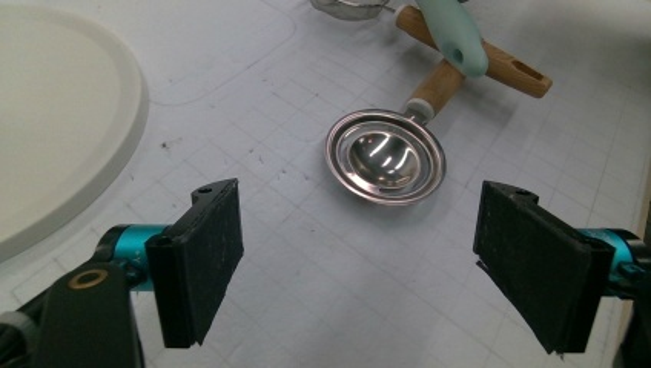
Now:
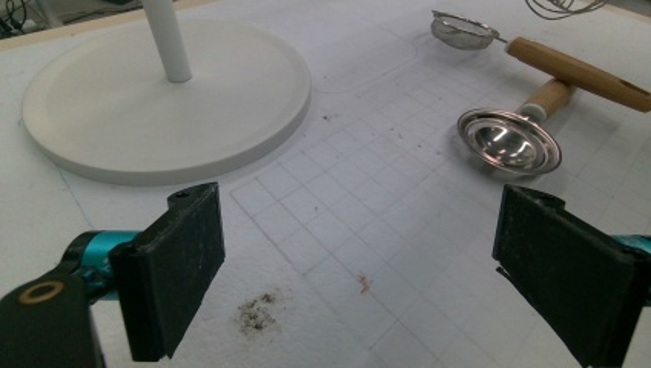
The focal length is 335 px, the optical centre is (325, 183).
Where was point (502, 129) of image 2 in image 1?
[385, 135]
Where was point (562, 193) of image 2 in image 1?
[447, 214]
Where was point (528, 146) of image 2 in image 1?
[412, 156]
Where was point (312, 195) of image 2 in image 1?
hidden
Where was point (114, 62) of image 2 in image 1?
out of view
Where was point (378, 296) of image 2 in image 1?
out of view
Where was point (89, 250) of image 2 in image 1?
on the gripper
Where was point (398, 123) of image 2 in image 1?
[260, 140]
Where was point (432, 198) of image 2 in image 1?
[292, 249]
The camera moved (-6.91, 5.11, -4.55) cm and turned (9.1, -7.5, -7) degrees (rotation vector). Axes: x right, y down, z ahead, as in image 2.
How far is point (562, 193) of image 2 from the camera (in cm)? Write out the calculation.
In image 1: (447, 214)
Lens distortion: small
With the camera's turn undone = (447, 214) rotated by (-9.1, 7.5, 7) degrees = (496, 292)
Shift in y = 292 - 193 = 99 px
Pixels from centre = 292 - 183 = 109 px
Depth = (focal length × move down - pixels from centre × move ahead) / shift = (335 × 5.11 - 109 × (-4.55)) / 99 = (1711.85 - (-495.95)) / 99 = 2207.8 / 99 = 22.3 cm
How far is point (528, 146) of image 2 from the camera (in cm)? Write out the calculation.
In image 1: (412, 156)
Lens distortion: small
With the camera's turn undone = (412, 156) rotated by (-9.1, 7.5, 7) degrees = (460, 223)
Shift in y = 223 - 146 = 77 px
Pixels from centre = 223 - 183 = 40 px
Depth = (focal length × move down - pixels from centre × move ahead) / shift = (335 × 5.11 - 40 × (-4.55)) / 77 = (1711.85 - (-182)) / 77 = 1893.85 / 77 = 24.6 cm
